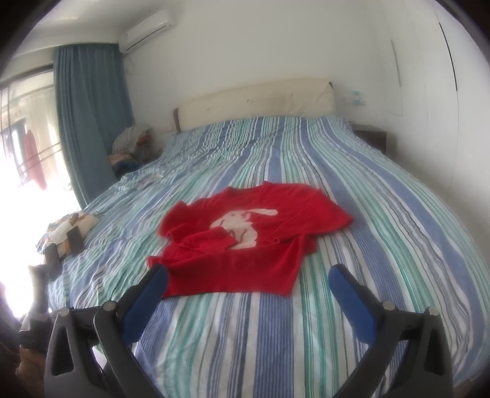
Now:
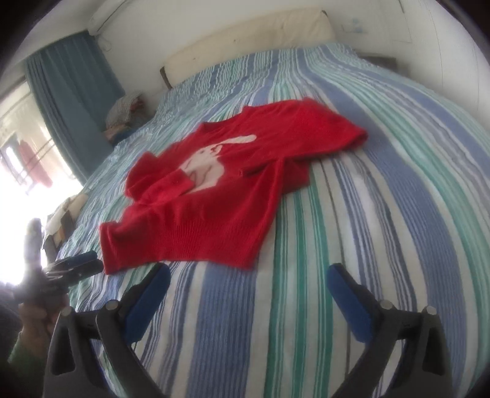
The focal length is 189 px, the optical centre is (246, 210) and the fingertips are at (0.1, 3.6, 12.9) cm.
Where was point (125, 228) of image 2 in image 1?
[181, 265]
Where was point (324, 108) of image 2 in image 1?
[327, 199]
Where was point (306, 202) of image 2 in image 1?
[315, 261]
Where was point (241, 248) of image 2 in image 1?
[283, 284]
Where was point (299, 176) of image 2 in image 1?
[312, 245]
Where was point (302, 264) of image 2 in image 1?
[316, 293]
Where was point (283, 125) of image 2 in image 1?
[297, 206]
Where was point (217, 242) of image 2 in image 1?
[265, 281]
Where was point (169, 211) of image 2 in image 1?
[224, 258]
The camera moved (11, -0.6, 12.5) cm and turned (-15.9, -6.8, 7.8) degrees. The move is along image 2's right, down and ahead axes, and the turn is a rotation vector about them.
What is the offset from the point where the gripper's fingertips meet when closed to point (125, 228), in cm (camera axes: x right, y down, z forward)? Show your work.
In image 1: (181, 265)
Lens distortion: too large to triangulate
Estimated depth ≈ 24.4 cm
Right of the camera ≈ -18.3 cm
Down from the camera ≈ 2.8 cm
Offset = (right, down, depth) - fingertips = (-18.3, 2.8, 24.4) - (0.1, 3.6, 12.9) = (-18.4, -0.8, 11.5) cm
Between the fingers? no
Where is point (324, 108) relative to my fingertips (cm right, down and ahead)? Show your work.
In image 1: (327, 199)
Lens distortion: too large to triangulate
Estimated depth ≈ 24.3 cm
Right of the camera ≈ 12.1 cm
Down from the camera ≈ -15.7 cm
Offset = (right, down, depth) - fingertips = (12.1, -15.7, 24.3) - (0.1, 3.6, 12.9) = (12.0, -19.3, 11.4) cm
Between the fingers? no
